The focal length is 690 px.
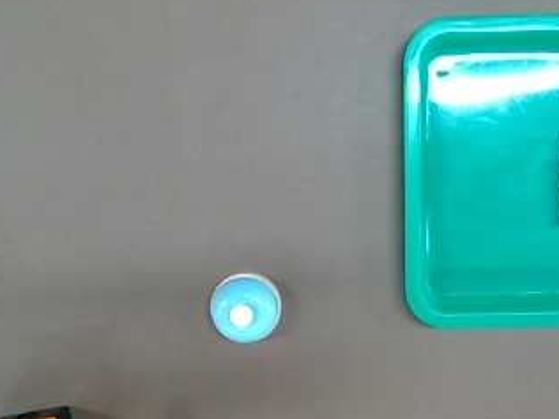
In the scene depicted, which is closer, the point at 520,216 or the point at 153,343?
the point at 520,216

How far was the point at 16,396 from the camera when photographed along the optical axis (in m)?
0.66

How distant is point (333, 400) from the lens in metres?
0.64

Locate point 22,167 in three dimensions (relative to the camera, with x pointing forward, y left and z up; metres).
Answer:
(0.645, 0.231, 0.036)

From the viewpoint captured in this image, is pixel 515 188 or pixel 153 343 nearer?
pixel 515 188

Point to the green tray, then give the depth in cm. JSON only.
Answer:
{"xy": [471, 287], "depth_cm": 61.4}

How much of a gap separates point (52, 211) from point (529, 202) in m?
0.43

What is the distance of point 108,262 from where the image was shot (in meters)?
0.64

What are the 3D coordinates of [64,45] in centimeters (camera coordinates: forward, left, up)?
(63.4, 18.7, 14.2)

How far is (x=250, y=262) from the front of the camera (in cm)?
63.3

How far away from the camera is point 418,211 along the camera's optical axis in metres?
0.59

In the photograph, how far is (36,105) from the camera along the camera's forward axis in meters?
0.64

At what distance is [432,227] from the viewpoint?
24.21 inches

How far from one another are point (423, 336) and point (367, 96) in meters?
0.23

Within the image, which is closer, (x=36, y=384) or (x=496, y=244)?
(x=496, y=244)

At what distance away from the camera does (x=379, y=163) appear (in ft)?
2.02

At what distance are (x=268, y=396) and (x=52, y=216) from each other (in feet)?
0.85

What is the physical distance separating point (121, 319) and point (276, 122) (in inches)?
9.16
